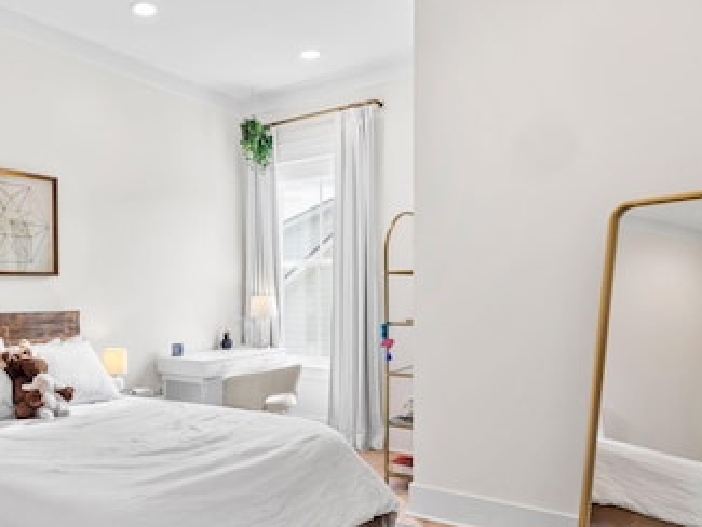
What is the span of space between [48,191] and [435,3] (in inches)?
98.1

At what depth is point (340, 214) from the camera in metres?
5.08

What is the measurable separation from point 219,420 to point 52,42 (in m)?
2.66

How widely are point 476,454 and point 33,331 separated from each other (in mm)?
2600

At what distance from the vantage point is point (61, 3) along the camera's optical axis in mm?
3519

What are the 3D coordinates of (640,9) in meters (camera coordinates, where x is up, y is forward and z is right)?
(1.11, 3.15, 1.23)

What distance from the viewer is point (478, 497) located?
135 inches

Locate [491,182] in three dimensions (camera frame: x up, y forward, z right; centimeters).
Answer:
(40, 345, 67)

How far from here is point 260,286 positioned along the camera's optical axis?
548 centimetres

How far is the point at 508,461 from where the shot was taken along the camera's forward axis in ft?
11.0

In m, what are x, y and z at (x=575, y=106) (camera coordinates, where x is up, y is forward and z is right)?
(0.72, 3.26, 1.00)

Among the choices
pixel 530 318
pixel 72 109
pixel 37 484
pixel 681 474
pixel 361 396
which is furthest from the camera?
pixel 361 396

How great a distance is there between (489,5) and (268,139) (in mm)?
2397

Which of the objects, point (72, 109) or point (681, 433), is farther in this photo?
point (72, 109)

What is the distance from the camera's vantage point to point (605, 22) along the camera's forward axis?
3215mm

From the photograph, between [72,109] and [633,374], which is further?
[72,109]

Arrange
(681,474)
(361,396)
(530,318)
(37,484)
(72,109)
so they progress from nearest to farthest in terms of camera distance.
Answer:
1. (37,484)
2. (681,474)
3. (530,318)
4. (72,109)
5. (361,396)

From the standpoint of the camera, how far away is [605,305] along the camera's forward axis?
2941mm

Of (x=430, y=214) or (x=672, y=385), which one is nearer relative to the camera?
(x=672, y=385)

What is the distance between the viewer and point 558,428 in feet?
10.7

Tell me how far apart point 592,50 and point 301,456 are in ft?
7.46

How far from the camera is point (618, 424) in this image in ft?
9.48

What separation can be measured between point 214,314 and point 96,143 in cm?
174
